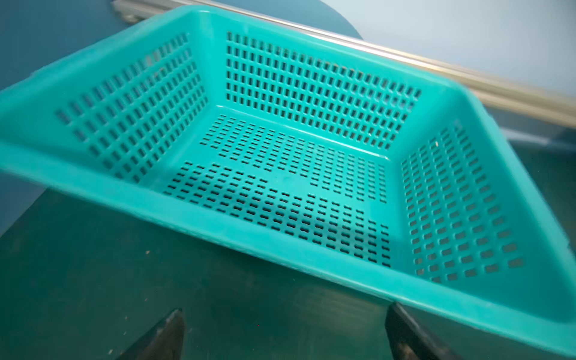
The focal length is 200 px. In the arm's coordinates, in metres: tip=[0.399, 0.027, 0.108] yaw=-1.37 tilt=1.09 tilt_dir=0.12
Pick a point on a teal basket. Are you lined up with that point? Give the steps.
Teal basket: at (310, 154)
Going straight down, the gripper lands at: (265, 328)
Gap right in the image ≈ 0.055 m
Gap up in the image ≈ 0.190 m
Image right, in the arm's axes = (cos(yaw), sin(yaw)) = (cos(-1.37), sin(-1.37)) = (0.199, -0.980)
Image up, in the arm's axes = (-sin(yaw), cos(yaw)) = (0.980, 0.199)
Move = gap right × image right + gap up × image up = 0.055 × (0.199, -0.980) + 0.190 × (0.980, 0.199) = (0.197, -0.016) m
Goal = tip + move = (0.399, 0.027) + (0.197, -0.016) = (0.596, 0.011) m
Distance to move = √(0.197² + (-0.016)²) = 0.198 m
Lined up (within 0.02 m)? 0.198 ≥ 0.02, so no
